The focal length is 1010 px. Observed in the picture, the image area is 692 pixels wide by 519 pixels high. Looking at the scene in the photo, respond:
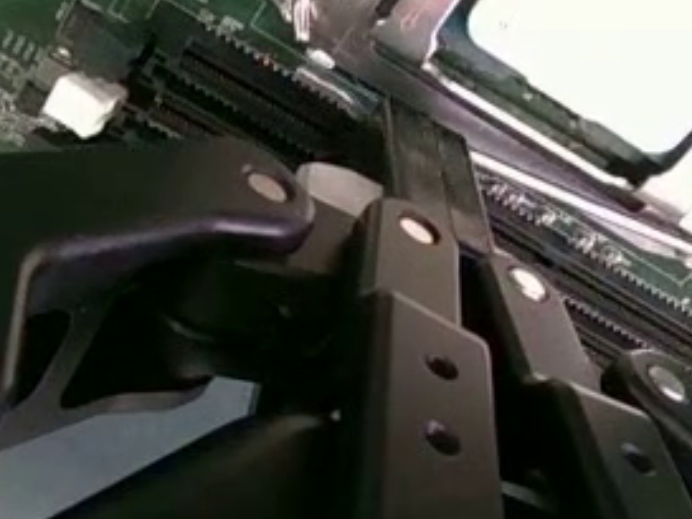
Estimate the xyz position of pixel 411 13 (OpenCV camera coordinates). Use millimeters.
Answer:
(9, -35, 141)

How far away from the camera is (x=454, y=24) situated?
14.4 cm

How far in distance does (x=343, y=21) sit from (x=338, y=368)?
6.6 centimetres

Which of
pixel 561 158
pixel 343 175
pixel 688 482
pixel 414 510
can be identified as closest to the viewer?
pixel 414 510

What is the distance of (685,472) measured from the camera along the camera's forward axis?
10.7 cm

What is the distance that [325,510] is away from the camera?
7.8 centimetres

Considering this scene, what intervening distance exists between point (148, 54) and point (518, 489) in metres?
0.081

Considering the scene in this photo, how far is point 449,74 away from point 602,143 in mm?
27

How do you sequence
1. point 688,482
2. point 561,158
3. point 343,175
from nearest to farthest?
1. point 688,482
2. point 343,175
3. point 561,158

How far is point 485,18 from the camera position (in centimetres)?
13.9

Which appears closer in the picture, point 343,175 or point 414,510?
point 414,510

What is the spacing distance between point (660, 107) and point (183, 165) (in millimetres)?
75

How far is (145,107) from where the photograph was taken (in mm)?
154

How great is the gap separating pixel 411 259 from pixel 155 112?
0.196 ft

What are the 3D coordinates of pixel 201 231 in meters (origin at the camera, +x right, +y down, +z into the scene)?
(-0.015, -0.003, 0.101)

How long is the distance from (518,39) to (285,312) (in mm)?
57

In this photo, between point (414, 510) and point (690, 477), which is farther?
point (690, 477)

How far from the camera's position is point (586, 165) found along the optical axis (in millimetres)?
154

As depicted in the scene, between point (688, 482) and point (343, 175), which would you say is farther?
point (343, 175)

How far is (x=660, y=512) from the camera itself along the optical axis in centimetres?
8.6

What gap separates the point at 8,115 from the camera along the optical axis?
0.162 m

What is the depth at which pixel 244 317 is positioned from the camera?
4.27 inches

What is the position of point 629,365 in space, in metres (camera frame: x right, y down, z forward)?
(0.033, 0.012, 0.119)
